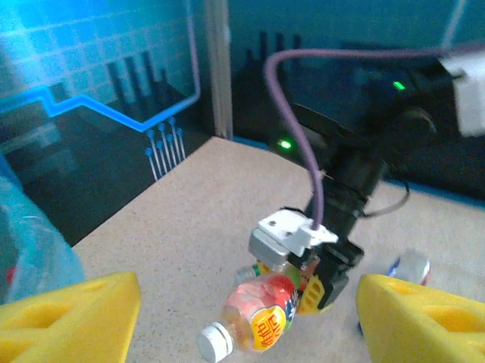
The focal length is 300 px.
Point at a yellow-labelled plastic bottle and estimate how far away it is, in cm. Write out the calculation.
Pixel: (260, 309)
Edge pixels: (229, 295), (277, 338)
Apparent span = √((277 − 229)² + (338 − 295)²) = 64 px
Physical span ≈ 6.2 cm
Distance from the camera = focal length × physical span ÷ apparent span = 300 × 6.2 ÷ 64 = 29.1 cm
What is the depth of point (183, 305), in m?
0.471
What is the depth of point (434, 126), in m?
0.240
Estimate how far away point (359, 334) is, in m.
0.426
